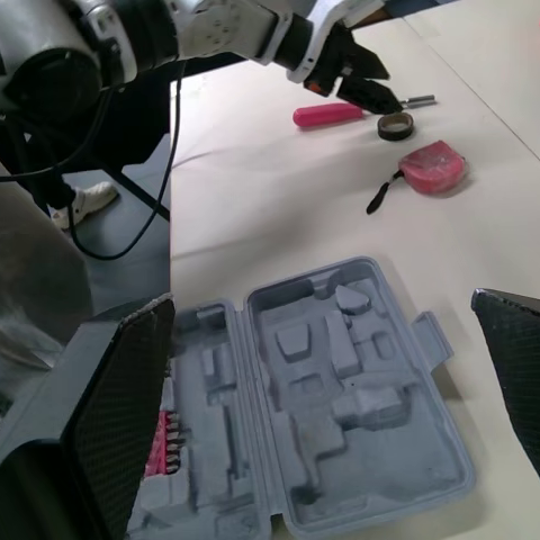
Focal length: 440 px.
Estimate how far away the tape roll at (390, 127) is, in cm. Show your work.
True size ≈ 4.1 cm
Endpoints: (377, 127), (413, 127)
Apparent size = 413 − 377 = 36 px
Distance from the camera = focal length × true size / apparent size = 440 × 4.1 / 36 = 50.1 cm
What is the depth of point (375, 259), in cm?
40.6
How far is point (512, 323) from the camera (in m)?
0.09
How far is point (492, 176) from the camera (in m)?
0.45
